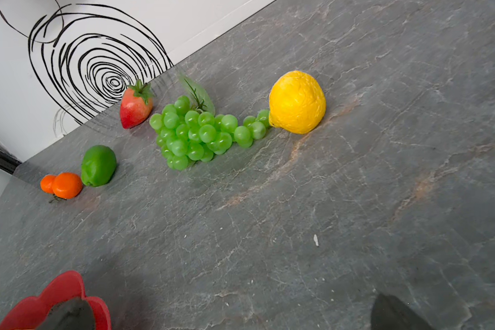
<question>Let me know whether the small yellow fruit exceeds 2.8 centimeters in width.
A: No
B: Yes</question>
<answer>B</answer>
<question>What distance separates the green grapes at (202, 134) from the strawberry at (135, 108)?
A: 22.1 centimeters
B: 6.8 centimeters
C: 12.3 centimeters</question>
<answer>A</answer>
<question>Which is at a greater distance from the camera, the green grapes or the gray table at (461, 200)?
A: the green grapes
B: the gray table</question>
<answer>A</answer>
